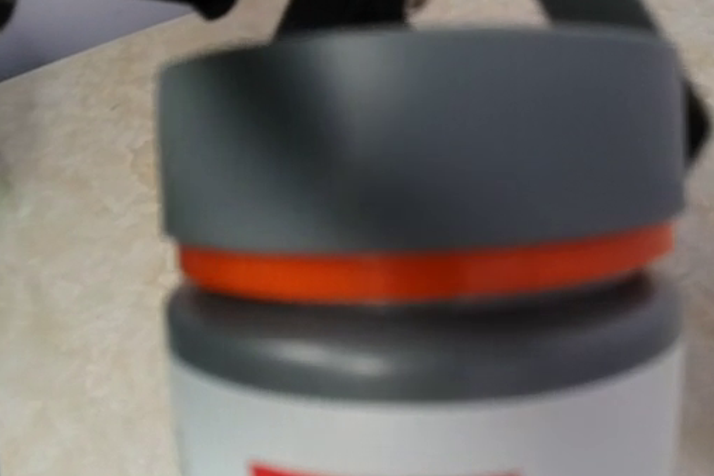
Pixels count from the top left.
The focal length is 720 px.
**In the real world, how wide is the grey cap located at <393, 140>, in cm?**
~1.4 centimetres

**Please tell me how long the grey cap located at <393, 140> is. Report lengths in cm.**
~4.4 centimetres

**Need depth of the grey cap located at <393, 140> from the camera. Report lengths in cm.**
~4.6 centimetres

